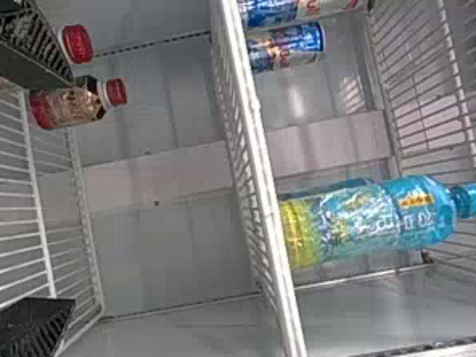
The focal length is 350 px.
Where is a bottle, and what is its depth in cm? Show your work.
Position in the image: (398, 214)
Endpoints: (383, 184), (394, 247)
Span in pixels = sqrt((394 - 383)^2 + (247 - 184)^2) = 64 px
Physical span: about 5.9 cm
Depth = focal length * physical span / span in pixels = 350 * 5.9 / 64 = 32.3 cm
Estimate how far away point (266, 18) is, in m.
0.330
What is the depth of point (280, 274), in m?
0.276
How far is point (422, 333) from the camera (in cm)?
33.9
